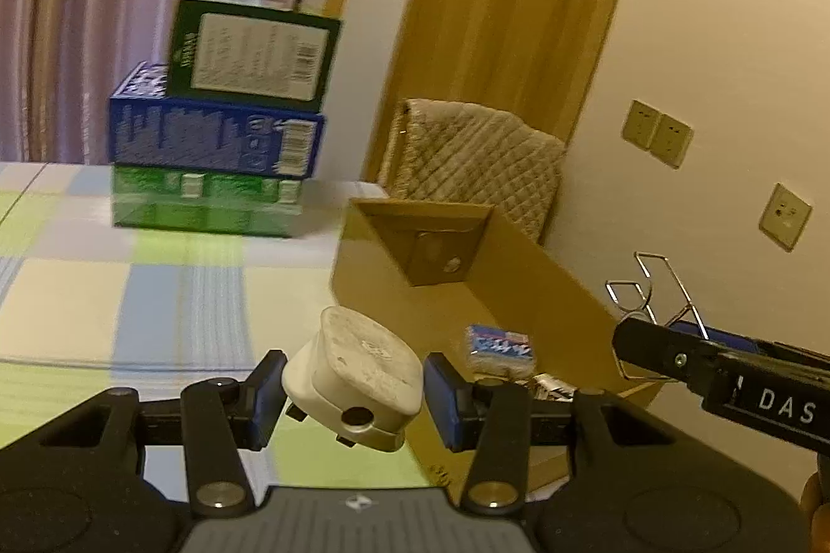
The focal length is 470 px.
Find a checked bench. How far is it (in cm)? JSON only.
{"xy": [58, 289], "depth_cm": 45.2}
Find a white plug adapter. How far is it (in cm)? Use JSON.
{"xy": [354, 383], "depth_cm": 12.8}
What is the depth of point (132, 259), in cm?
53.6
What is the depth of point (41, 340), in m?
0.387
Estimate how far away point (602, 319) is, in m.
0.438
